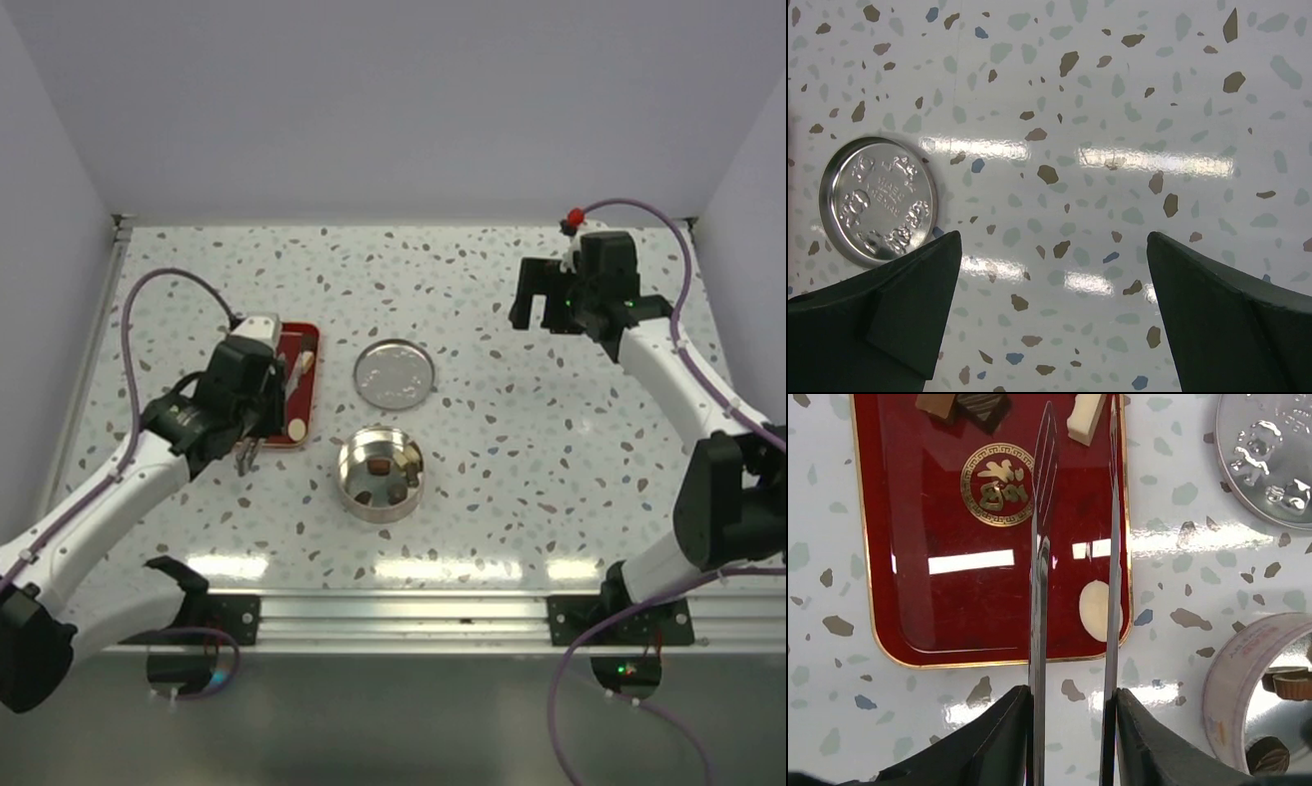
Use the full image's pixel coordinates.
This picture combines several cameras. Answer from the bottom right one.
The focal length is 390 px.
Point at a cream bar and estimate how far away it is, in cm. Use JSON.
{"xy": [1087, 416], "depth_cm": 24.0}
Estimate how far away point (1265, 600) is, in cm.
27.8
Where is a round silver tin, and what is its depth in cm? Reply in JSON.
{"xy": [1221, 699], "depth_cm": 24.8}
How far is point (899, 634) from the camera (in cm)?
26.2
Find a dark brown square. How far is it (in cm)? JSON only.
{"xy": [983, 405], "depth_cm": 24.0}
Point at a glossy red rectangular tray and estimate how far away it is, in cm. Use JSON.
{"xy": [917, 608], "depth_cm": 26.4}
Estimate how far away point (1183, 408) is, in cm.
26.4
